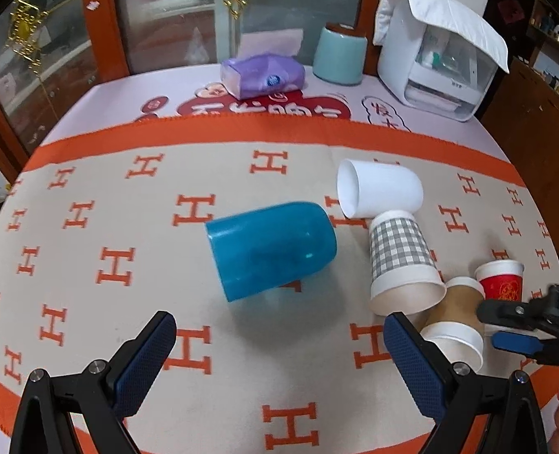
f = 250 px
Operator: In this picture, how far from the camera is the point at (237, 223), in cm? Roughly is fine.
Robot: Roughly 19 cm
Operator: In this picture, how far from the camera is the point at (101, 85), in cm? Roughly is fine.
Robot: Roughly 49 cm
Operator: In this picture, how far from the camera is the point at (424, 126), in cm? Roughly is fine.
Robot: Roughly 43 cm
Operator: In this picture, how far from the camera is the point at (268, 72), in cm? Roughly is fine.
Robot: Roughly 39 cm
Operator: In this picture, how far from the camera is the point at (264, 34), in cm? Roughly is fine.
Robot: Roughly 32 cm
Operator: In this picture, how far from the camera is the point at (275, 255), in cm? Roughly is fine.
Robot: Roughly 19 cm
